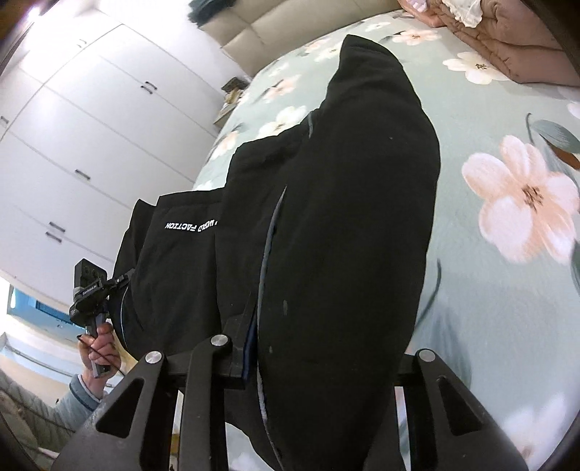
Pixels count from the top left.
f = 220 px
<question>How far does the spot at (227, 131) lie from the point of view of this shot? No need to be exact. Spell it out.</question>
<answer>Nine hundred thirty-one millimetres.</answer>
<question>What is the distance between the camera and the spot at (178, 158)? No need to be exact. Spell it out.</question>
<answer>One thousand four hundred forty-four millimetres.</answer>
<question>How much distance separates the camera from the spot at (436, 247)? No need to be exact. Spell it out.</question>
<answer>Two hundred twenty-four millimetres.</answer>
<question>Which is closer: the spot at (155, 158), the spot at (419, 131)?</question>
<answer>The spot at (419, 131).</answer>
